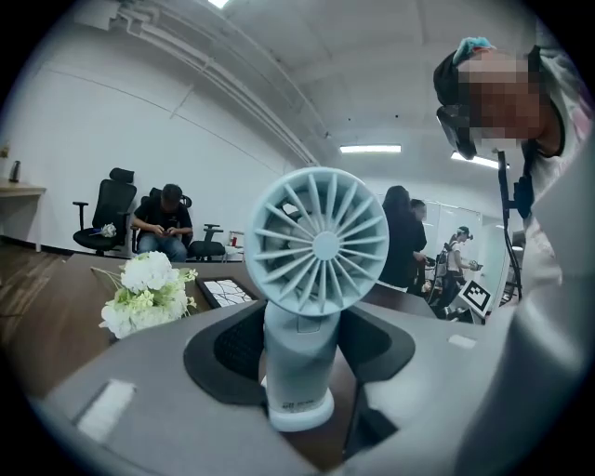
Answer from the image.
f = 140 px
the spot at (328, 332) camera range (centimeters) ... 6.4
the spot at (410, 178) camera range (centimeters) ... 287.6
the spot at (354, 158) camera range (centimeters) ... 368.4
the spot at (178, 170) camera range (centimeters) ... 151.2
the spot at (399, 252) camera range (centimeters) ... 92.2
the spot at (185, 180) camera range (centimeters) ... 163.4
